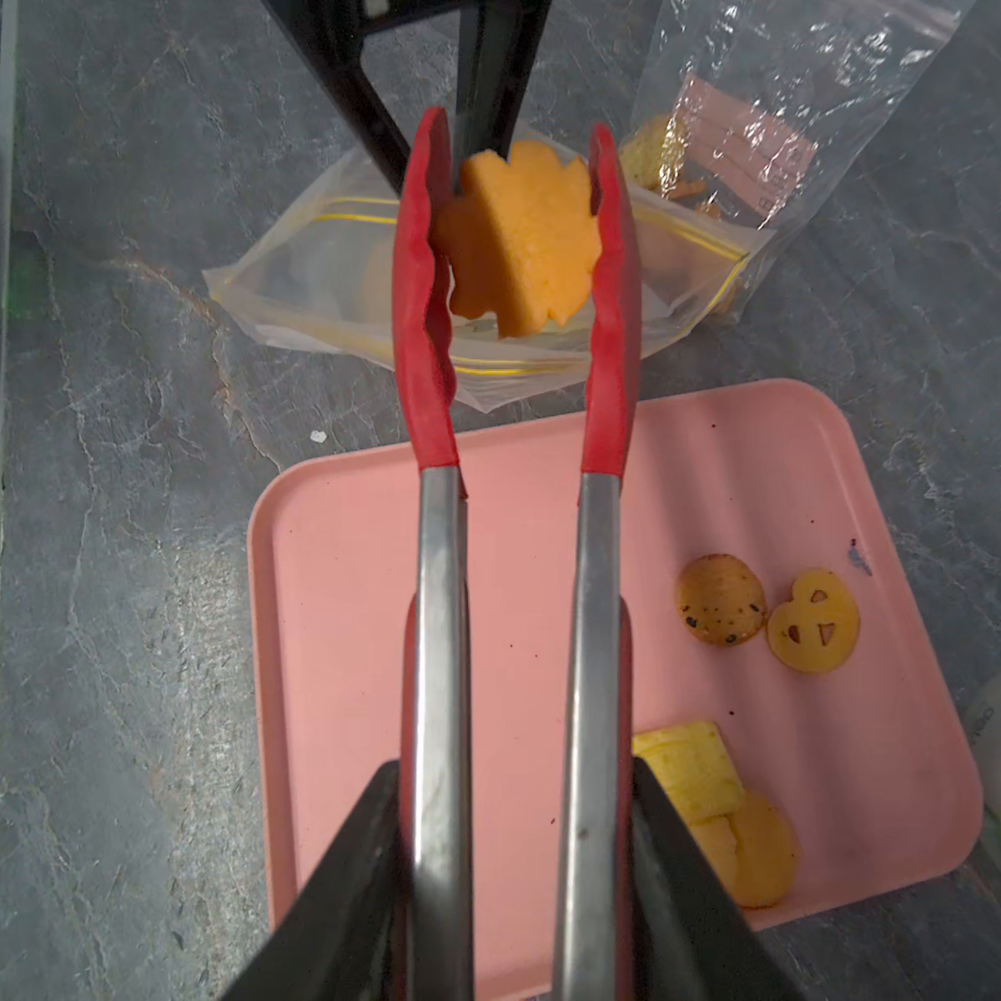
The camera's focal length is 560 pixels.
Input: How far is the pink tray seen at (747, 474) from the pink label seen at (747, 148)?
Output: 156 mm
Input: Give the true size of the pink label seen at (747, 148) along its longest axis.
Output: 80 mm
